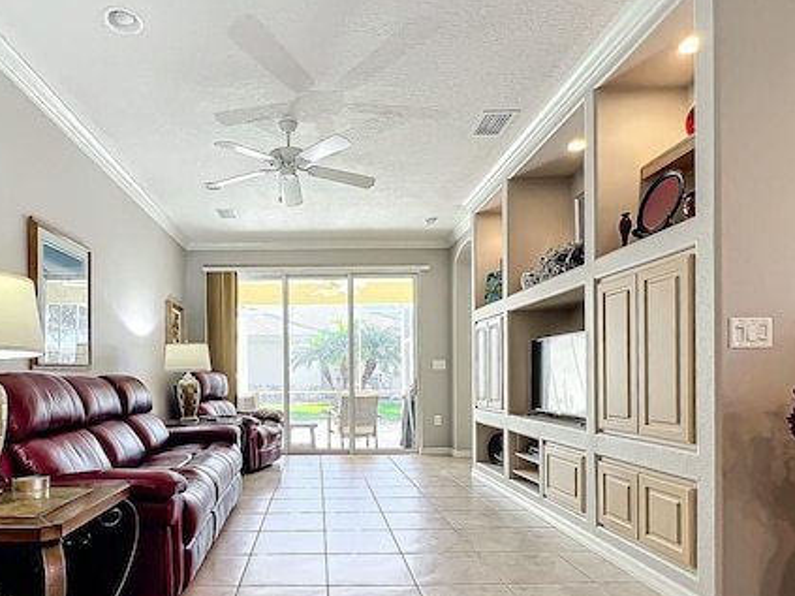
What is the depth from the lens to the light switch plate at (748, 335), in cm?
237.1
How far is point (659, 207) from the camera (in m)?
2.98
